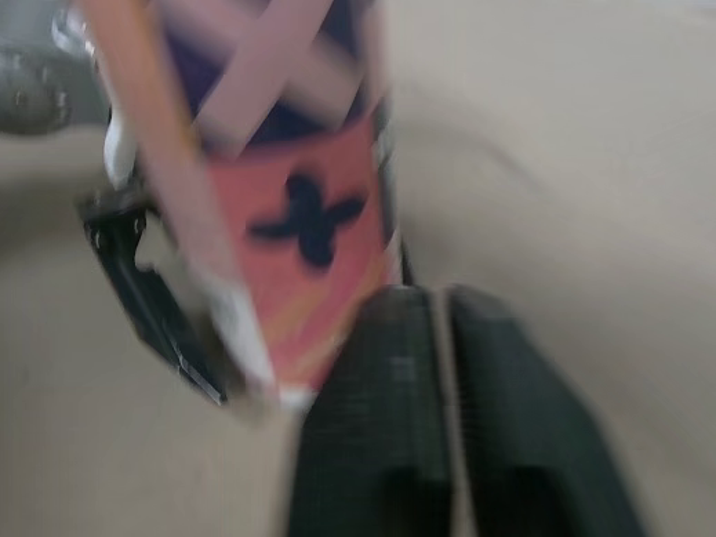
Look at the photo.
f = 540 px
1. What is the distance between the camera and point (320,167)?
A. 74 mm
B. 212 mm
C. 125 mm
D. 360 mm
C
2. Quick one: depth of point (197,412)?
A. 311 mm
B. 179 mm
B
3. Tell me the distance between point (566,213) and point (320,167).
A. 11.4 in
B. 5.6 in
B
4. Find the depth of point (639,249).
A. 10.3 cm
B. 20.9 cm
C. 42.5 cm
B
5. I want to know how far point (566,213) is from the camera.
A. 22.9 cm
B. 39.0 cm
A
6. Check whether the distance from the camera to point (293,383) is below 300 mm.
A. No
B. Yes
B
